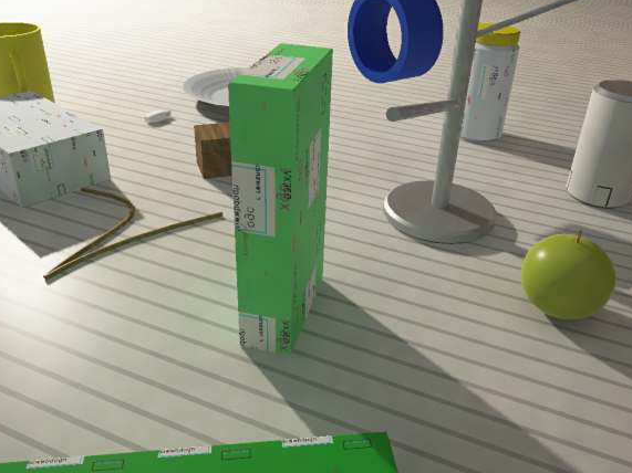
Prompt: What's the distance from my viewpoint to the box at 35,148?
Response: about 573 mm

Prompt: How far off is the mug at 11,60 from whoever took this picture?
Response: about 726 mm

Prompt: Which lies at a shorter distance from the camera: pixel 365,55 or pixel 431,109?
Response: pixel 431,109

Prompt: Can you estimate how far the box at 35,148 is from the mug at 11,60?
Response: about 225 mm

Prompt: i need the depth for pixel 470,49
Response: about 505 mm

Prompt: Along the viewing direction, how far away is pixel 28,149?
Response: about 568 mm

